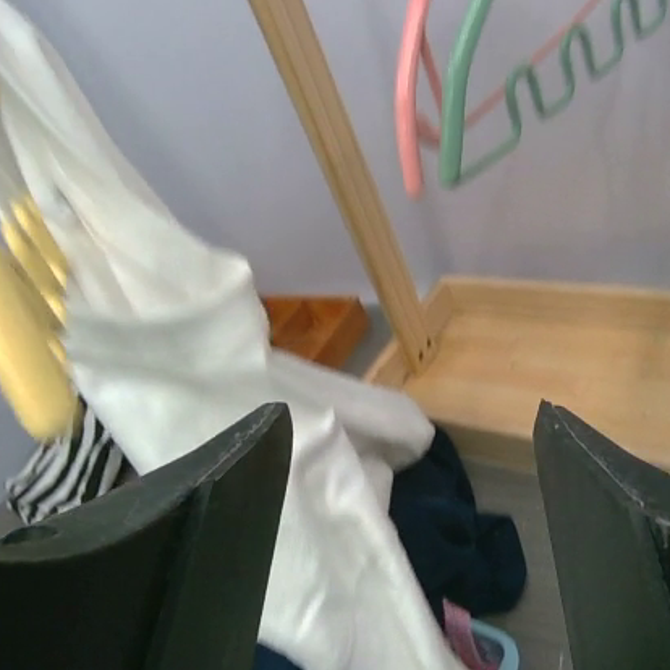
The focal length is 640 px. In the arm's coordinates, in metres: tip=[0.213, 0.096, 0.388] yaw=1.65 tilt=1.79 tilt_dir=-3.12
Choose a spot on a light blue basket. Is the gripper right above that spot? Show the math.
Light blue basket: pixel (496, 644)
Where the gripper would land: below the image
Gap right in the image ≈ -0.032 m
Gap up in the image ≈ 0.103 m
Image right, in the arm's axes = (cos(yaw), sin(yaw)) = (cos(1.65), sin(1.65)) = (-0.079, 0.997)
Image up, in the arm's axes = (-sin(yaw), cos(yaw)) = (-0.997, -0.079)
Move = gap right × image right + gap up × image up = -0.032 × (-0.079, 0.997) + 0.103 × (-0.997, -0.079) = (-0.100, -0.040) m
New position = tip + move = (0.213, 0.096) + (-0.100, -0.040) = (0.113, 0.056) m
Length of the move = √((-0.100)² + (-0.040)²) = 0.108 m
Lined up (within 0.02 m)? 0.108 ≥ 0.02, so no
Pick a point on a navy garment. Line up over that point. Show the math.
Navy garment: pixel (466, 559)
Where the gripper would land: below the image
Gap right in the image ≈ -0.043 m
Gap up in the image ≈ 0.151 m
Image right, in the arm's axes = (cos(yaw), sin(yaw)) = (cos(1.65), sin(1.65)) = (-0.079, 0.997)
Image up, in the arm's axes = (-sin(yaw), cos(yaw)) = (-0.997, -0.079)
Move = gap right × image right + gap up × image up = -0.043 × (-0.079, 0.997) + 0.151 × (-0.997, -0.079) = (-0.147, -0.055) m
New position = tip + move = (0.213, 0.096) + (-0.147, -0.055) = (0.066, 0.041) m
Length of the move = √((-0.147)² + (-0.055)²) = 0.157 m
Lined up to begin with (within 0.02 m)? 0.157 ≥ 0.02, so no
